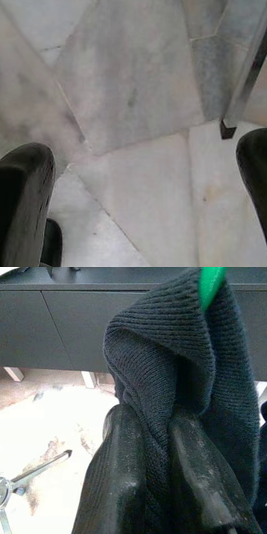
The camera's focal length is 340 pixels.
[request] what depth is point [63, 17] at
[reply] 662 mm
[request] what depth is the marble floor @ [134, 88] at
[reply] 660 mm
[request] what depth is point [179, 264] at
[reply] 626 mm
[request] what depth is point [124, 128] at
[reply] 648 mm
